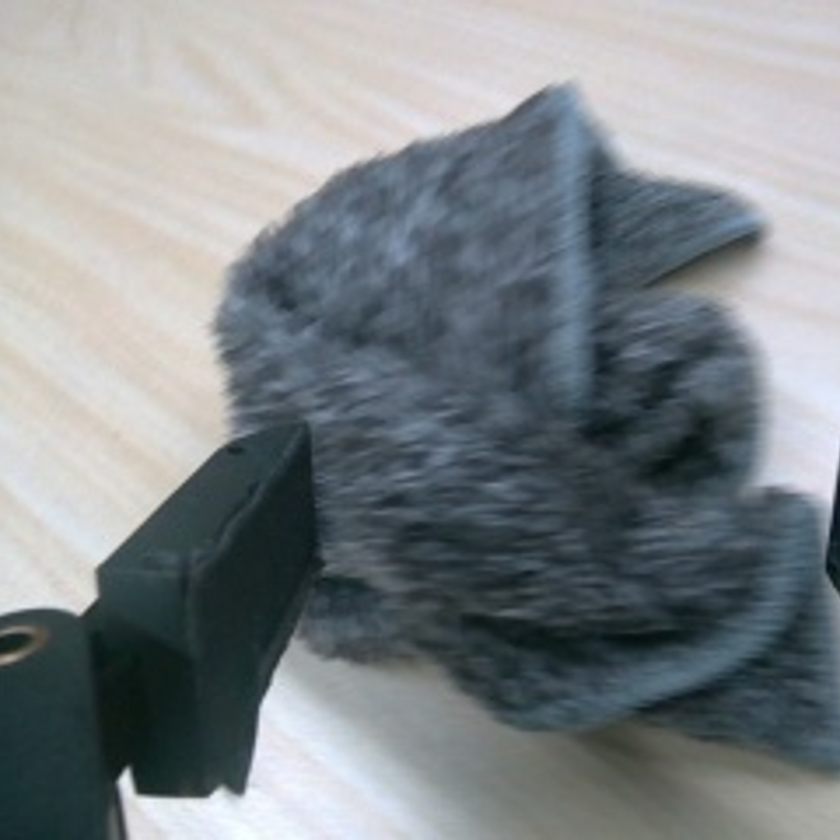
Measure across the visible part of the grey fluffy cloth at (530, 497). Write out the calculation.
Physical size ≈ 11.3 cm
Edges: (461, 134), (574, 729)
Size in pixels = √((574 − 461)² + (729 − 134)²) = 606 px
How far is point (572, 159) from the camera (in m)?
0.14
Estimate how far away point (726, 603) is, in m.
0.13
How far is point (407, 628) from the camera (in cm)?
13.8
